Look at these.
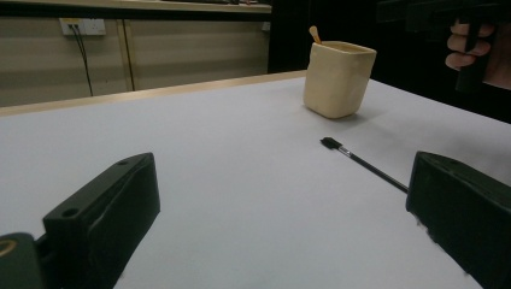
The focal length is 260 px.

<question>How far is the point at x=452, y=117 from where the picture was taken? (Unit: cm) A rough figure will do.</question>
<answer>roughly 50 cm</answer>
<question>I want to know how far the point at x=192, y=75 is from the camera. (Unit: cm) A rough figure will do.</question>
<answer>roughly 167 cm</answer>
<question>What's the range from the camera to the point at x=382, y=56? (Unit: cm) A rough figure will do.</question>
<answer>roughly 101 cm</answer>
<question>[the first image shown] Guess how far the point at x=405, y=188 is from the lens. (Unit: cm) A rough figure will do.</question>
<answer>roughly 29 cm</answer>
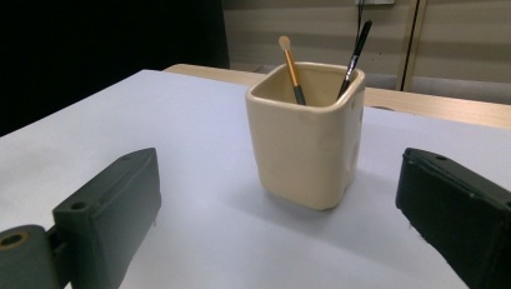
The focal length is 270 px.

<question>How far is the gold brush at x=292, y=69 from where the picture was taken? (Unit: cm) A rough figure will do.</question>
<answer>roughly 26 cm</answer>
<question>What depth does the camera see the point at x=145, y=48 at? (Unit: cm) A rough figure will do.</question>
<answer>roughly 116 cm</answer>
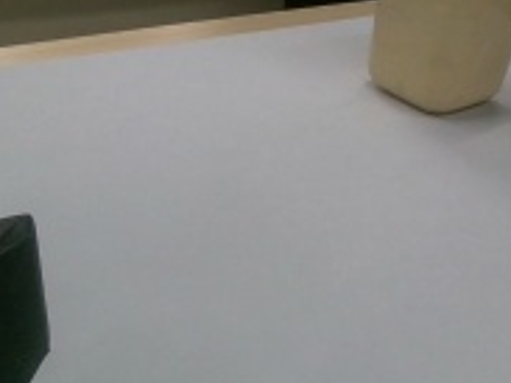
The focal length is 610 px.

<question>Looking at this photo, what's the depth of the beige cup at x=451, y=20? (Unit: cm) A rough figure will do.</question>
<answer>roughly 39 cm</answer>
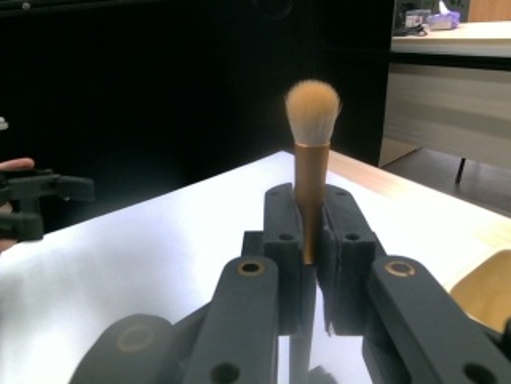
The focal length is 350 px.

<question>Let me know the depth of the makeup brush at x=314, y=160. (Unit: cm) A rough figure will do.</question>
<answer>roughly 9 cm</answer>
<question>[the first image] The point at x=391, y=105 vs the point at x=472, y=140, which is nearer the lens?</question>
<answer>the point at x=472, y=140</answer>
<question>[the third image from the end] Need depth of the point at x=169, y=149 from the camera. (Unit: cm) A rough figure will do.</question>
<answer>roughly 37 cm</answer>
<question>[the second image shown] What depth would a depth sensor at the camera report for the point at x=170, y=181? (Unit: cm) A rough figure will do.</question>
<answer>roughly 31 cm</answer>
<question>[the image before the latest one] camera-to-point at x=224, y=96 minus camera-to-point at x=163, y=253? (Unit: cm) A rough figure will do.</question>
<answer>roughly 15 cm</answer>
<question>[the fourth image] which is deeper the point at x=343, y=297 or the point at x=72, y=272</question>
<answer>the point at x=72, y=272</answer>
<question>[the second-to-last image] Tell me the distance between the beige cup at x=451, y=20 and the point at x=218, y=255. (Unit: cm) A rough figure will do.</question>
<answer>roughly 23 cm</answer>
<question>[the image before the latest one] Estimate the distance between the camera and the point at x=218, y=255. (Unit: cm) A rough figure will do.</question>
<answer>roughly 28 cm</answer>
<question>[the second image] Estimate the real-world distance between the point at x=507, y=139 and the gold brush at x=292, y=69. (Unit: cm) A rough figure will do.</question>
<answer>roughly 25 cm</answer>
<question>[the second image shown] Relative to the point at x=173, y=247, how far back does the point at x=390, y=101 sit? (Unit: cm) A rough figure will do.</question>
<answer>roughly 19 cm</answer>
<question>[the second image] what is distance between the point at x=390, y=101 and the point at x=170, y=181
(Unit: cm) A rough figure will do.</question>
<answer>roughly 35 cm</answer>
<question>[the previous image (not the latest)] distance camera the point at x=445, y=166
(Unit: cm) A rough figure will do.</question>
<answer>roughly 37 cm</answer>
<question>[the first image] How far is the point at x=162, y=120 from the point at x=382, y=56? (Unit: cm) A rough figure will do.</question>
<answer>roughly 94 cm</answer>
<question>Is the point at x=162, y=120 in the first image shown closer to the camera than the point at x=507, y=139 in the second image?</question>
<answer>nope</answer>
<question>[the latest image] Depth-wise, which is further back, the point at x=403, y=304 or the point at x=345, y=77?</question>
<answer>the point at x=345, y=77</answer>
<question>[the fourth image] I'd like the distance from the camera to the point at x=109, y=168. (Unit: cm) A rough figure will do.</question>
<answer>roughly 121 cm</answer>
